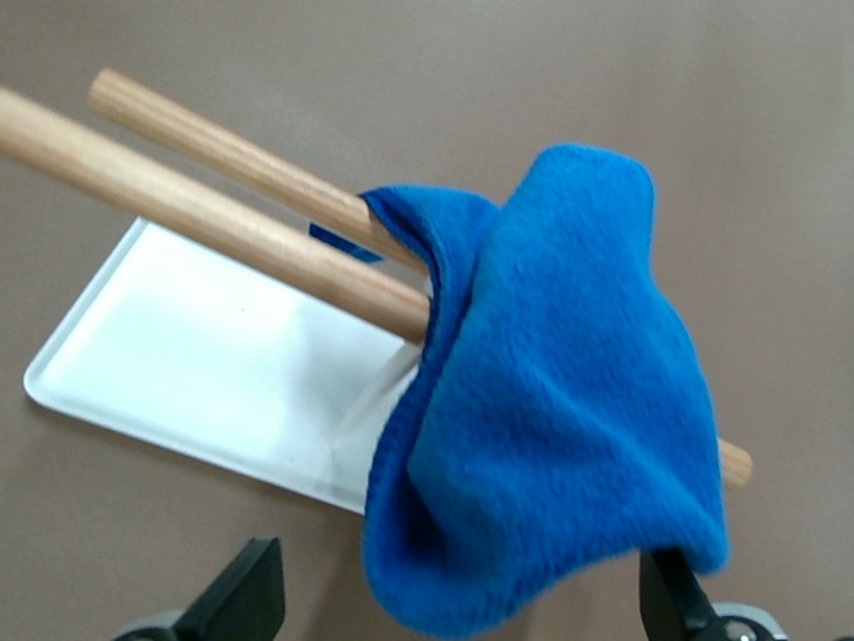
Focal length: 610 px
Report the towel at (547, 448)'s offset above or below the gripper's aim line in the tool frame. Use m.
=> Up 0.038 m.
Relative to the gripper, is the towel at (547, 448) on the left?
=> No.
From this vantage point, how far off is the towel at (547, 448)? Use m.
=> 0.129 m.
